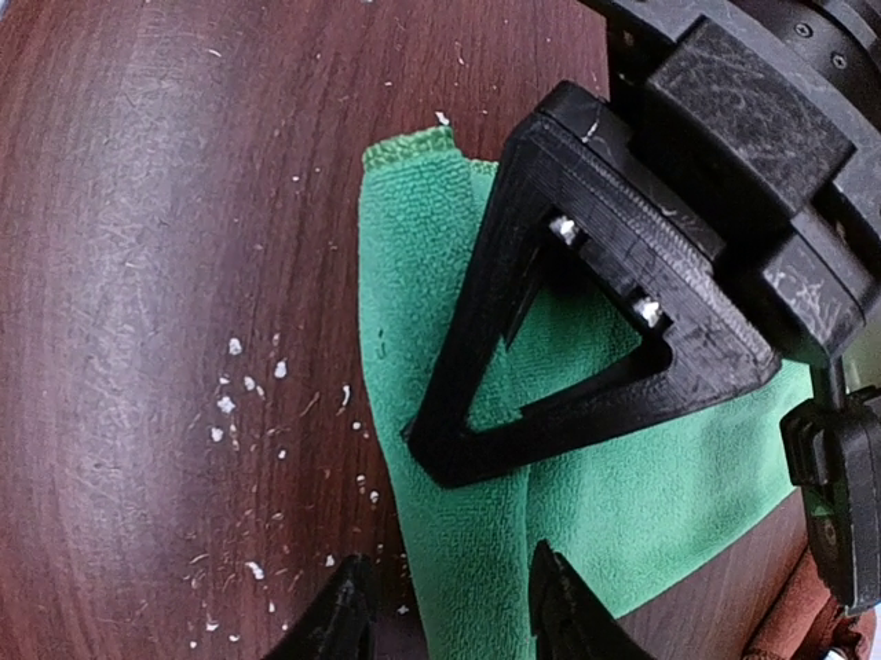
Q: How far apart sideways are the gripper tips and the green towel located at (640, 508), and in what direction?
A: 2.5 in right to line up with the green towel located at (640, 508).
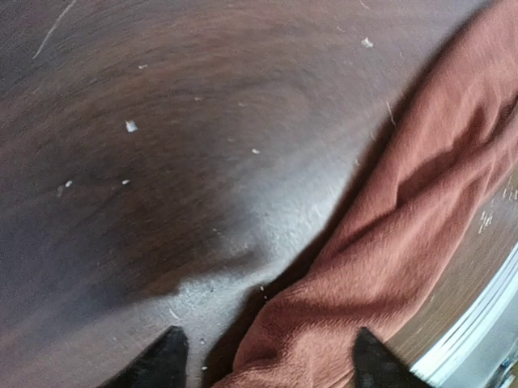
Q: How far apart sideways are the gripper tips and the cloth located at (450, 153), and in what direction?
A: 4.8 in right to line up with the cloth located at (450, 153).
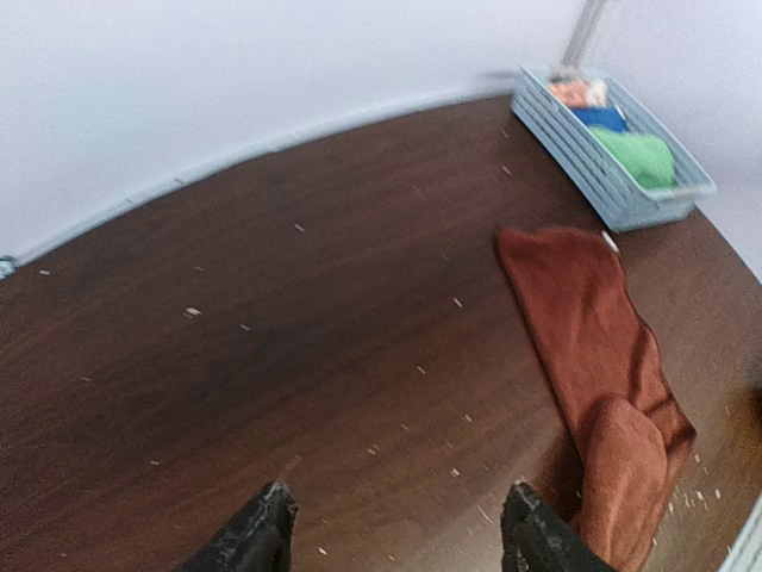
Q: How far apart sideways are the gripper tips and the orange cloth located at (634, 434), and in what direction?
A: 8.3 in right to line up with the orange cloth located at (634, 434).
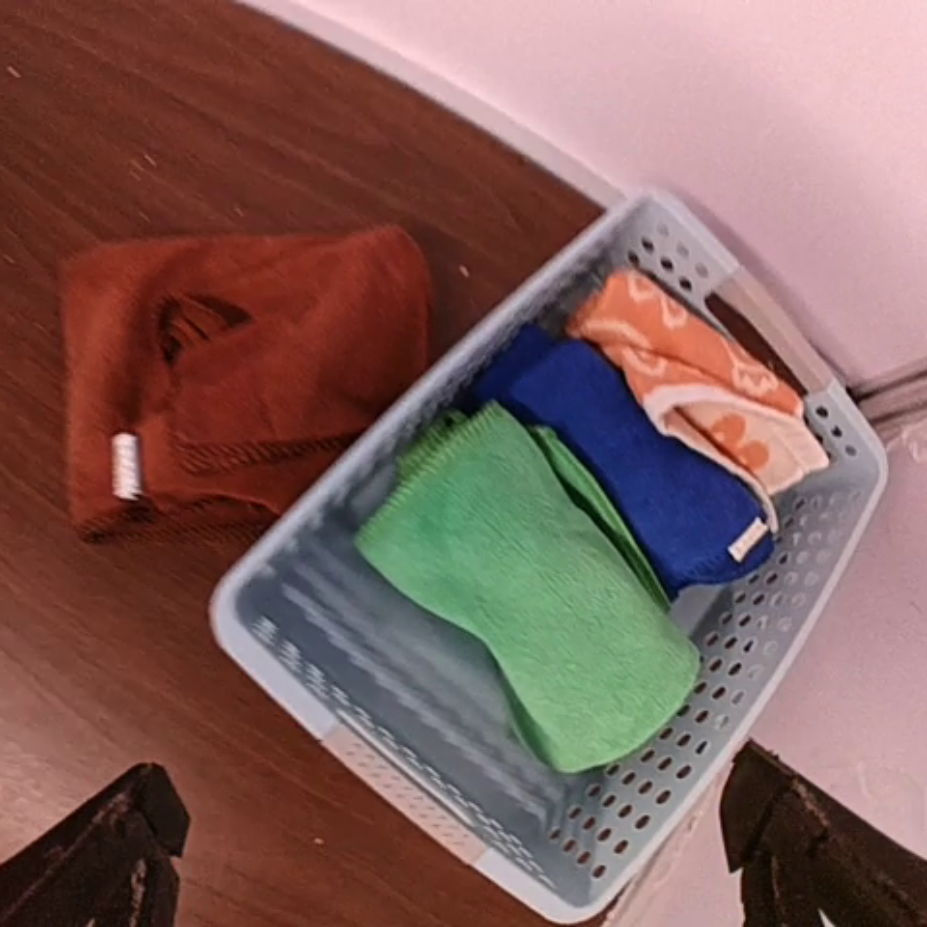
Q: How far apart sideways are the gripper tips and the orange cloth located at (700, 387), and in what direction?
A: 4.5 in right to line up with the orange cloth located at (700, 387).
